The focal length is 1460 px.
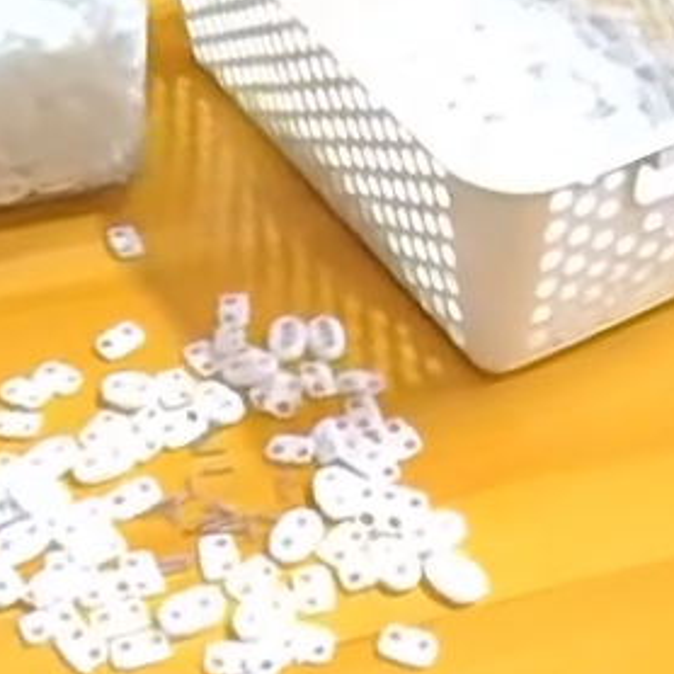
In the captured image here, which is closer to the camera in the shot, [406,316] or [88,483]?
[88,483]

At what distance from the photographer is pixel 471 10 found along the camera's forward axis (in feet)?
2.32

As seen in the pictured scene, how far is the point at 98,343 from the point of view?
59.4cm

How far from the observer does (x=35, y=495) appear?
1.768ft

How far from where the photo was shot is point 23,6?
2.029 ft

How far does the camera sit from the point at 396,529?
521 millimetres

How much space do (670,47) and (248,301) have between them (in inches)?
9.02

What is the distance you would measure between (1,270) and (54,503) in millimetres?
143

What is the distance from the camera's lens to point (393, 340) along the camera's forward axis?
59.0 cm

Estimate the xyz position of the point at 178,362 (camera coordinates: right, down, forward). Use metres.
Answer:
(-0.063, 0.010, 0.586)

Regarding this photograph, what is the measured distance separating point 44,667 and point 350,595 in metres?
0.10

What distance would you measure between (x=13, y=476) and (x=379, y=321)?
15.7cm

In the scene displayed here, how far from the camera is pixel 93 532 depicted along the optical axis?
0.53 metres

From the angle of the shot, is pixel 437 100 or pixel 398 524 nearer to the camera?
pixel 398 524

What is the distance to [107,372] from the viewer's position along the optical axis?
58.3 centimetres

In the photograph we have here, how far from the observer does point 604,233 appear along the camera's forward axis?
52.9cm

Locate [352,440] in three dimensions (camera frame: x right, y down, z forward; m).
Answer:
(0.006, 0.039, 0.550)

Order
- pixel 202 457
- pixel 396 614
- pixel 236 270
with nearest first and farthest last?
pixel 396 614, pixel 202 457, pixel 236 270

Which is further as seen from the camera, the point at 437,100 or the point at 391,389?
the point at 437,100

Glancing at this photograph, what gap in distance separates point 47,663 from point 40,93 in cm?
23.3

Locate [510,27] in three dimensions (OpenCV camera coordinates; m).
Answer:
(0.082, -0.145, 0.685)

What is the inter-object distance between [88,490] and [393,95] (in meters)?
0.23

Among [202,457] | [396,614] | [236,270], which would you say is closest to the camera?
[396,614]
